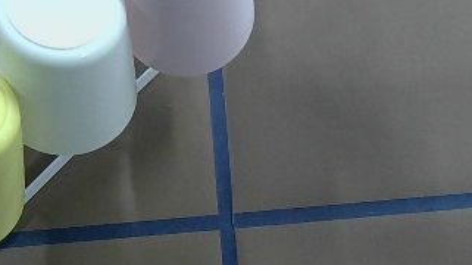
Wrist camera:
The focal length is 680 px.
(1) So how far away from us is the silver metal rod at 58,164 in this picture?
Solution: 17.1 inches
